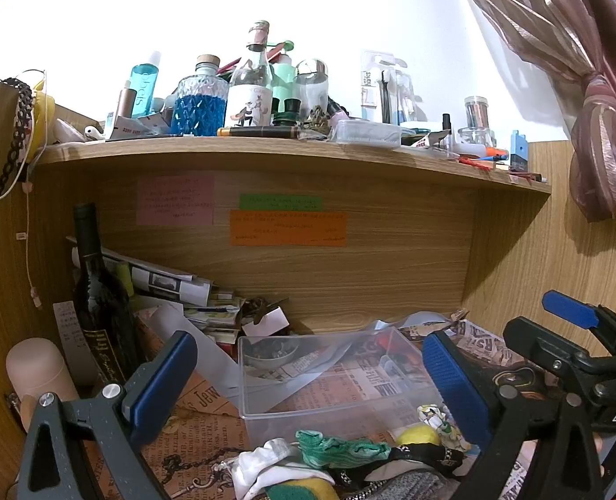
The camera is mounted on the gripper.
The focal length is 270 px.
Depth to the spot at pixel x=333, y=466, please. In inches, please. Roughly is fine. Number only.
7
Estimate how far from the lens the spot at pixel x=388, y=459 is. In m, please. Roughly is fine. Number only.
0.19
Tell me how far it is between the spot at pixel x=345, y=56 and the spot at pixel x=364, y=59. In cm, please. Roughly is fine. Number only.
7
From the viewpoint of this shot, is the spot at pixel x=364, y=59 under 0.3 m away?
no
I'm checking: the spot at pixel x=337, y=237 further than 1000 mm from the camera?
no
